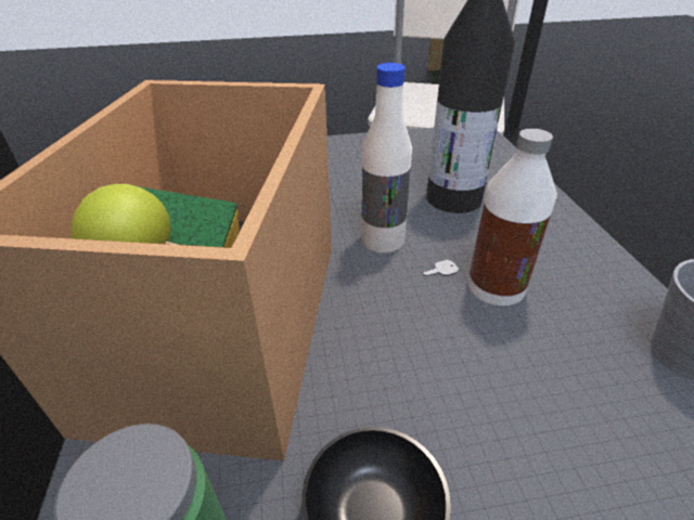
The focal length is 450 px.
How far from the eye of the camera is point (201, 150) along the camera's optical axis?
1.745 feet

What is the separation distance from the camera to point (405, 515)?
1.134 ft

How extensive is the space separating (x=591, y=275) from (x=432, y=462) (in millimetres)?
351

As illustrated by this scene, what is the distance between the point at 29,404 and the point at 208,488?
755 mm

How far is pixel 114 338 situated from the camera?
30.3 centimetres

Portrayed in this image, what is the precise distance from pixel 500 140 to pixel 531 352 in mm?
539

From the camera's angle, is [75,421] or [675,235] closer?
[75,421]

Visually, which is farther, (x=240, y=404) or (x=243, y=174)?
(x=243, y=174)

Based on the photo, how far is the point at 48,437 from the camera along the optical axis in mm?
850

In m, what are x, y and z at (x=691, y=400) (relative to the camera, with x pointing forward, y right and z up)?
(0.425, 0.325, -0.133)

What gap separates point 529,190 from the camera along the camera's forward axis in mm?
439

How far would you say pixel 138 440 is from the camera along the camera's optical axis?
23.8 centimetres

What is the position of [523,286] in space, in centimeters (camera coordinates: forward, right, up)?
(51.4, 20.1, -3.0)

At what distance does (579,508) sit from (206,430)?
30.1 centimetres

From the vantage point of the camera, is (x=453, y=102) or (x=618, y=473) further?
(x=453, y=102)

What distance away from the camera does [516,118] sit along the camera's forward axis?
99.19 inches

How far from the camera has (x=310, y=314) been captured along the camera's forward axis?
0.47 meters
